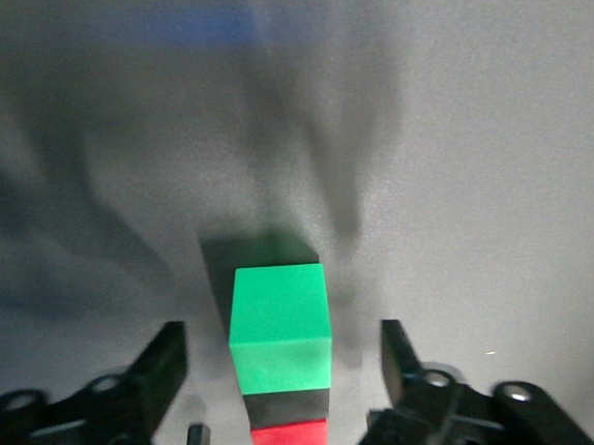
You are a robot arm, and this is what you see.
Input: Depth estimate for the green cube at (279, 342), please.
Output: 0.126 meters
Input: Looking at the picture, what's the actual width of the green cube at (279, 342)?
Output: 0.032 meters
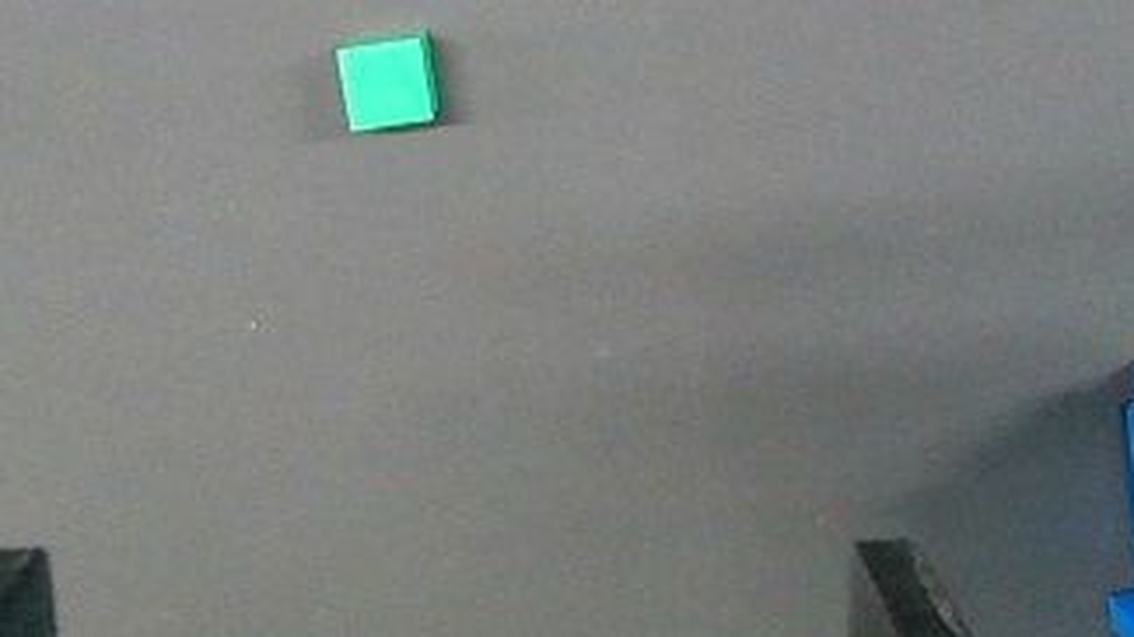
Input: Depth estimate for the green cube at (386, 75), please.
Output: 0.567 meters
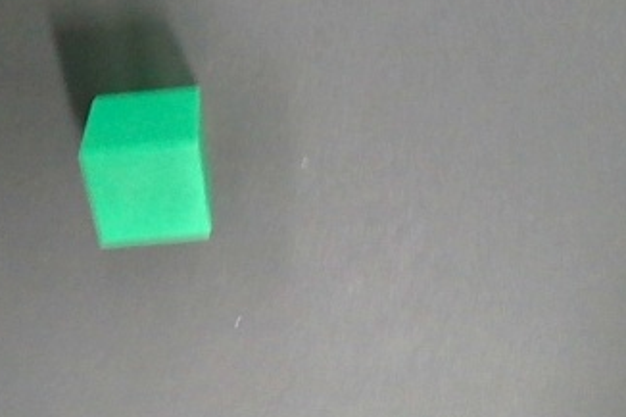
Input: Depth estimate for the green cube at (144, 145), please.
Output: 0.217 meters
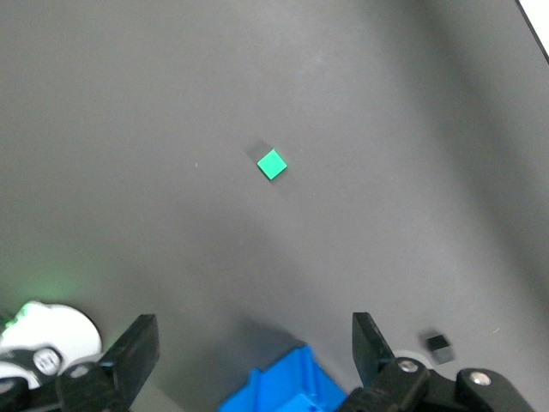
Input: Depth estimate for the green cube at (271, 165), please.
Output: 0.545 meters
